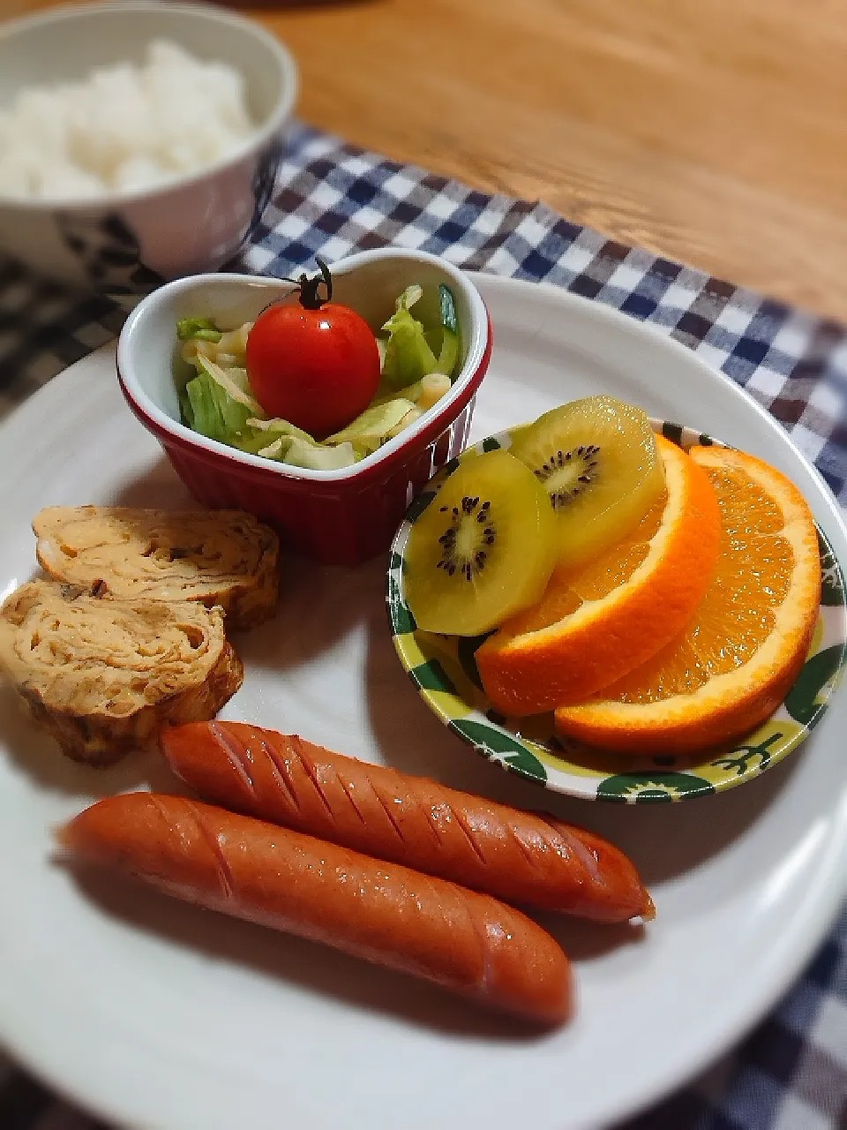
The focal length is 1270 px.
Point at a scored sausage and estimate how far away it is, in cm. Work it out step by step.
Location: (330, 896)
Endpoints: (81, 815), (569, 982)
Span in the image = sqrt((569 - 81)^2 + (982 - 815)^2) = 516 px
Physical span: about 11.0 cm
Distance from the camera = focal length * physical span / span in the image = 1270 * 11.0 / 516 = 27.1 cm
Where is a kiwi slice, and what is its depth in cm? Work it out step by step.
Location: (480, 547)
Endpoints: (439, 630), (520, 463)
Span in the image = sqrt((520 - 439)^2 + (630 - 463)^2) = 186 px
Physical span: about 4.4 cm
Distance from the camera = focal length * physical span / span in the image = 1270 * 4.4 / 186 = 30.0 cm
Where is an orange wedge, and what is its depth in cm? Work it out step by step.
Location: (723, 626)
Endpoints: (653, 750), (798, 491)
Span in the image = sqrt((798 - 653)^2 + (750 - 491)^2) = 297 px
Physical span: about 6.7 cm
Distance from the camera = focal length * physical span / span in the image = 1270 * 6.7 / 297 = 28.6 cm
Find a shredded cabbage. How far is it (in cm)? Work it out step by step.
Location: (291, 445)
Endpoints: (181, 410), (456, 362)
Span in the image = sqrt((456 - 181)^2 + (410 - 362)^2) = 279 px
Physical span: about 7.2 cm
Distance from the camera = focal length * physical span / span in the image = 1270 * 7.2 / 279 = 32.8 cm
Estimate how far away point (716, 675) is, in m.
0.280
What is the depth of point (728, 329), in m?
0.395
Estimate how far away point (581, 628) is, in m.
0.278
